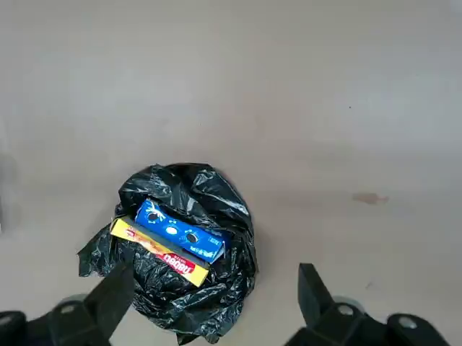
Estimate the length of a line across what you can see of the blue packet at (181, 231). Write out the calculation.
True size ≈ 18.7 cm
Endpoints: (138, 209), (223, 254)
Apparent size = √((223 - 138)² + (254 - 209)²) = 96 px
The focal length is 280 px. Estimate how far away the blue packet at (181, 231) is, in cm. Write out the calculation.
Distance = focal length · true size / apparent size = 280 · 18.7 / 96 = 54.5 cm
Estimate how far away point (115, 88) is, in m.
0.561
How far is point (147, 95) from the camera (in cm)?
56.2
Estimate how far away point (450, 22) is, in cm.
51.8
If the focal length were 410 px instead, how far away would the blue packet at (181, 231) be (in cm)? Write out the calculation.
Distance = focal length · true size / apparent size = 410 · 18.7 / 96 = 79.9 cm
